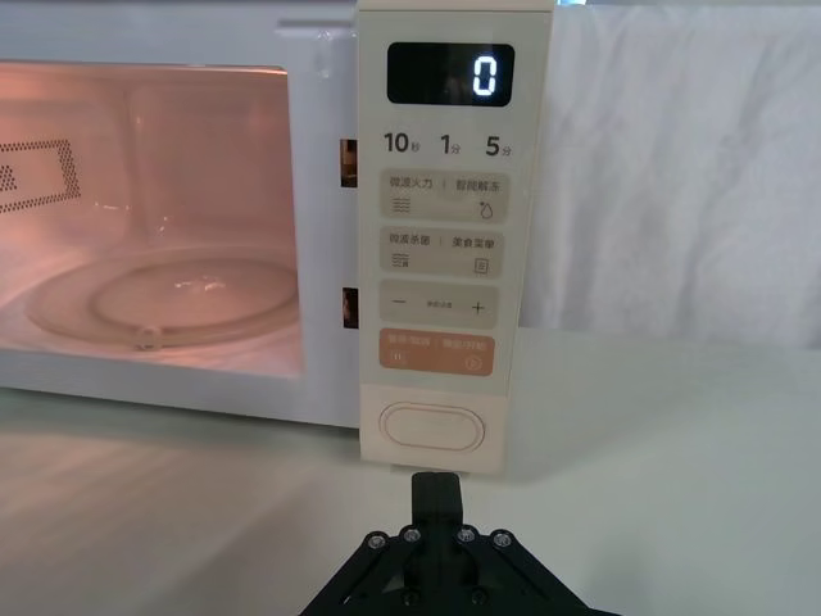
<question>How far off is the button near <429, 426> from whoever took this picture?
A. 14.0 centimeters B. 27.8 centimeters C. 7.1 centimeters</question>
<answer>B.</answer>
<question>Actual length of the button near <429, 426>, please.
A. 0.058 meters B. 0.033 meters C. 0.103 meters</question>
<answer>A.</answer>
